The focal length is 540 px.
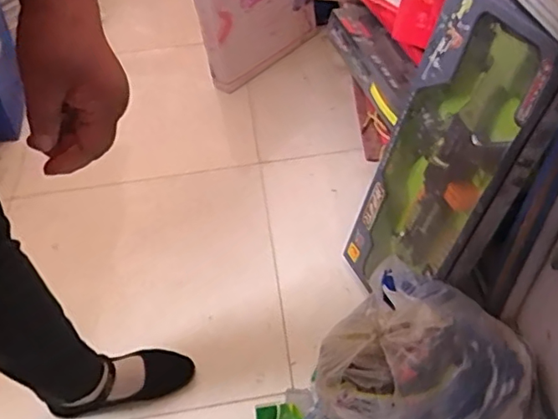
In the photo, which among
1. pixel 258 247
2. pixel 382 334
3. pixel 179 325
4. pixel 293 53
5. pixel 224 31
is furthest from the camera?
pixel 293 53

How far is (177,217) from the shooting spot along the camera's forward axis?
1.239 m

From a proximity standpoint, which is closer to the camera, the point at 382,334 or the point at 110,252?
the point at 382,334

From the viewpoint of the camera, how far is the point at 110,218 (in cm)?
124.6

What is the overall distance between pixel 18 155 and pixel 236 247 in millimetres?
696

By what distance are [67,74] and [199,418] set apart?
697 mm

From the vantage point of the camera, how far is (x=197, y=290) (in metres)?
1.116

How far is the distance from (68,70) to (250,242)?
80.9 centimetres

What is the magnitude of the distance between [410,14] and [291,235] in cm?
50.7

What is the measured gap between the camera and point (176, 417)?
0.927 meters

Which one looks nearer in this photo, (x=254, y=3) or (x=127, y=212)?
(x=127, y=212)

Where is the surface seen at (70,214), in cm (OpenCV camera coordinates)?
(-46.0, 1.1, 125.0)

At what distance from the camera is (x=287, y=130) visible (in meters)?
1.441

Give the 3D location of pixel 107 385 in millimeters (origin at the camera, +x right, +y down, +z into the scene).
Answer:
(-276, 284, 907)

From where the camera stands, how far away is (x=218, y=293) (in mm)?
1108

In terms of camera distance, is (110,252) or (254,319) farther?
(110,252)

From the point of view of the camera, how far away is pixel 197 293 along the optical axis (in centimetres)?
111.0

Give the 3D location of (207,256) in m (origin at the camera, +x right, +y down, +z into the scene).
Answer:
(-0.151, 0.099, 1.169)

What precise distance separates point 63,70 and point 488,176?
2.012ft

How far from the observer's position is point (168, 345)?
40.09 inches

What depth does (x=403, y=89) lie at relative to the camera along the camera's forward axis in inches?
38.99

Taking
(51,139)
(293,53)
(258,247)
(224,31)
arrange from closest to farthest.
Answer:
(51,139)
(258,247)
(224,31)
(293,53)

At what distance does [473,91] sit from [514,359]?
14.79 inches
